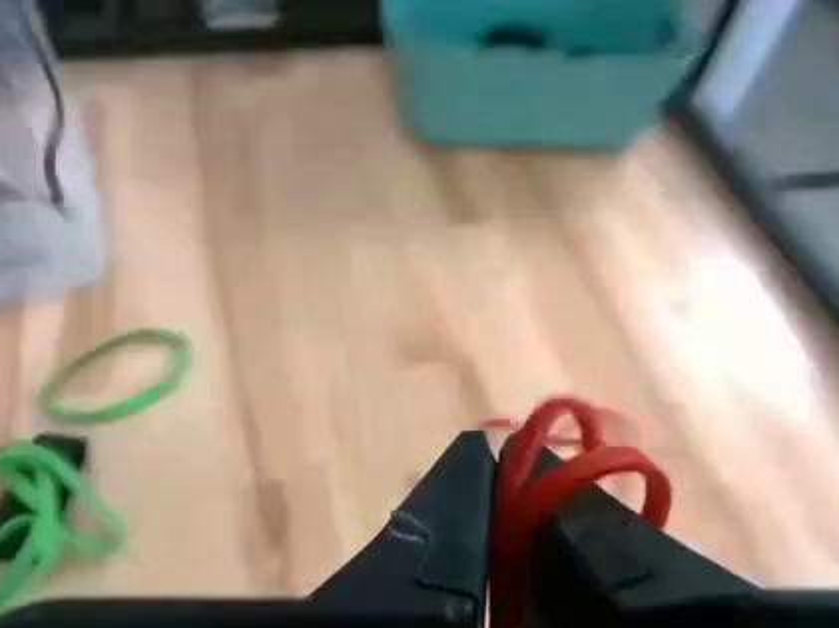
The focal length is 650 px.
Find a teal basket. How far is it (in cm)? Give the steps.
Position in the image: (568, 92)
Opposite edges: (395, 74), (684, 74)
Size in pixels = 684 - 395 = 289 px
Actual size ≈ 18.6 cm
Distance from the camera = focal length * actual size / size in pixels = 650 * 18.6 / 289 = 41.8 cm
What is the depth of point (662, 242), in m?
0.422
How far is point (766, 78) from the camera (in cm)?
216.1
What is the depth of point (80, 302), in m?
0.337
